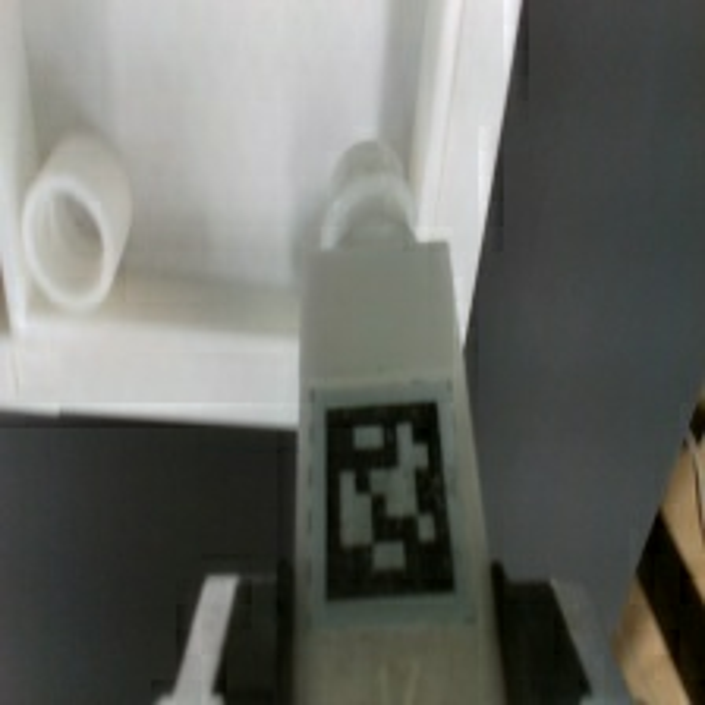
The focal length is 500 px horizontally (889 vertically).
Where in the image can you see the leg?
(388, 442)

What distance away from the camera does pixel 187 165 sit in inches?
8.27

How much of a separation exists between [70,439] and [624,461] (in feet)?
1.01

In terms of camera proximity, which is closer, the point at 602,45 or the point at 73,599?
the point at 602,45

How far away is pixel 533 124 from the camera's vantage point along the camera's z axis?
0.22 m

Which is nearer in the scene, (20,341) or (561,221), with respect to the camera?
(20,341)

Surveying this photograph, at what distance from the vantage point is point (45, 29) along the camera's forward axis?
0.19 metres

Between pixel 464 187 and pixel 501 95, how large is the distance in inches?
0.92

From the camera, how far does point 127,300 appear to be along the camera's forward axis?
0.21 metres

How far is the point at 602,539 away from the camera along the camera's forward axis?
12.60 inches

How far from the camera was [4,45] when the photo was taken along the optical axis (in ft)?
0.61

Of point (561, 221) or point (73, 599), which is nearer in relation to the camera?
point (561, 221)

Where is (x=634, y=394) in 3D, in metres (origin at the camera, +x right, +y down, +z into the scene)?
(0.156, 0.015, 0.281)

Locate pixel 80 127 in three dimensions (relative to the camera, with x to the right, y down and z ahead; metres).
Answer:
(-0.113, -0.050, 0.203)

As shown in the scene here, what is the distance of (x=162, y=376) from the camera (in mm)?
213

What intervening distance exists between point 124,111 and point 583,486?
27.1 centimetres

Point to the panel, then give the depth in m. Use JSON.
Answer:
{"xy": [221, 127], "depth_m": 0.206}

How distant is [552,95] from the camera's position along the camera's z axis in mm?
219

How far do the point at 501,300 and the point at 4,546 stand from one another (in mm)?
279
